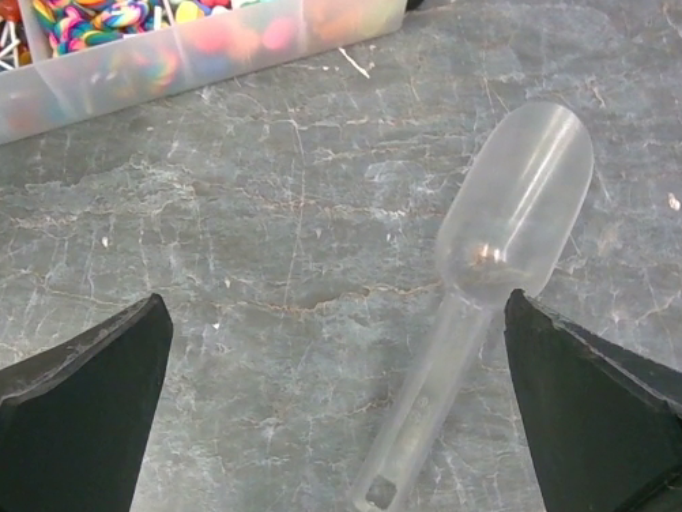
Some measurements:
1. Tell me the distance between the surface at [131, 30] and the surface at [384, 298]. Tell me briefly.
Estimated: 8.5 in.
2. Say how far the surface at [617, 247] is from the surface at [213, 429]. Tell me briefly.
About 9.7 in apart.
3. Find the distance between the surface at [335, 217] and the camera. Tell me briefly.
Looks like 13.3 in.
4. From this vantage point, how far off is the surface at [617, 247]? Tell me briefly.
13.4 in or so.
5. I'd like to know the distance between the surface at [335, 217] and the surface at [319, 249]. Tell me briefly.
The distance is about 0.9 in.
6. Check whether the distance from the camera to the surface at [213, 429] is below 20 in.
yes
